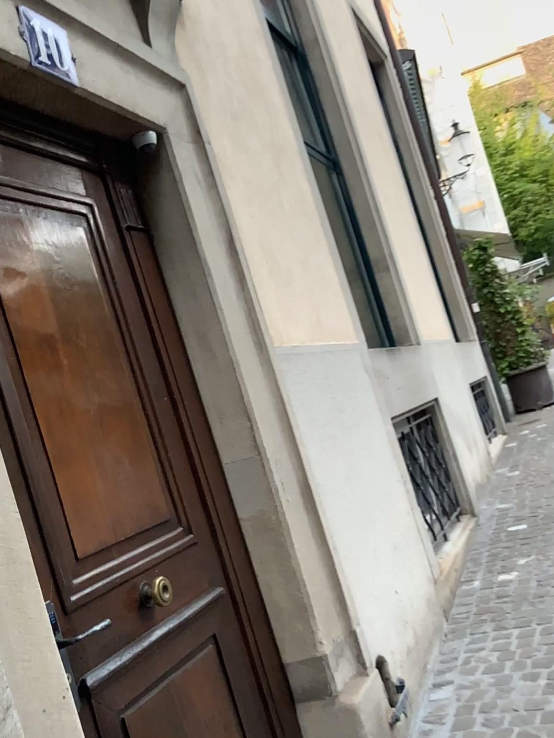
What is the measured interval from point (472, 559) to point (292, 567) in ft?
7.92

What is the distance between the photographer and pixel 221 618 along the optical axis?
2485 mm

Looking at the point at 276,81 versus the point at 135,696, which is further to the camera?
the point at 276,81

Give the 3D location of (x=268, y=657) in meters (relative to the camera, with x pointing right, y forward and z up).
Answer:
(-0.03, 2.65, -0.92)

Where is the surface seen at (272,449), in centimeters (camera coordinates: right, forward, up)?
(-1, 279, -27)

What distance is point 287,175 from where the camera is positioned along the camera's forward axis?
401 centimetres

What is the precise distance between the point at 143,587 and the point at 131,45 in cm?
171

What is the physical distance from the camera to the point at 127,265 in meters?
2.63

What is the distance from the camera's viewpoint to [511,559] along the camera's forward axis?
458cm

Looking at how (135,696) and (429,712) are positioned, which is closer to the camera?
(135,696)

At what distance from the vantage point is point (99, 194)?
260cm

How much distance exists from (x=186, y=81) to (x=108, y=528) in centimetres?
169

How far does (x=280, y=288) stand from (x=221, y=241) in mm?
546

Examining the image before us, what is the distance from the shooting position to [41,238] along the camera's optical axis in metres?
2.26

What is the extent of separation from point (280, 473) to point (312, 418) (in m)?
0.55

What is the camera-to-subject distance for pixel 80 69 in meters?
2.37

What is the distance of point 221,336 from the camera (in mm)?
2765

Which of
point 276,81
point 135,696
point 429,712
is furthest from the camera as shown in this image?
point 276,81

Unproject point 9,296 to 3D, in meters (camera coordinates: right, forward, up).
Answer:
(-0.65, 2.06, 0.18)

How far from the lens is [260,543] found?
107 inches

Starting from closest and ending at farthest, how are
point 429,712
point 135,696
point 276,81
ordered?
point 135,696
point 429,712
point 276,81

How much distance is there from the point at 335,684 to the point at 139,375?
3.92 feet
